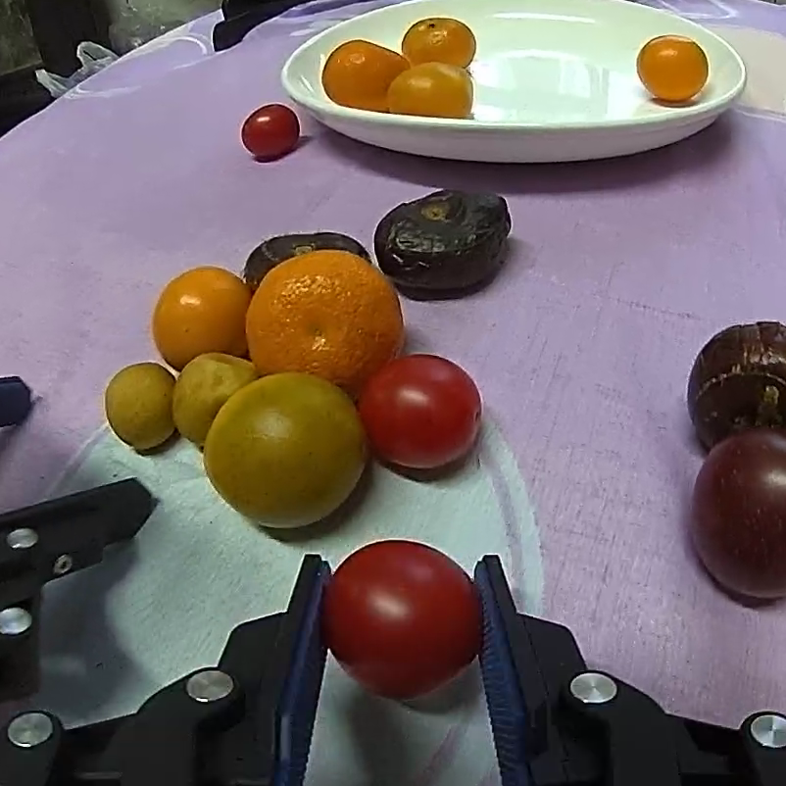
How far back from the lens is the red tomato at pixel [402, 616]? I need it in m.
about 0.099 m
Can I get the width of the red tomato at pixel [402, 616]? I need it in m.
about 0.028 m
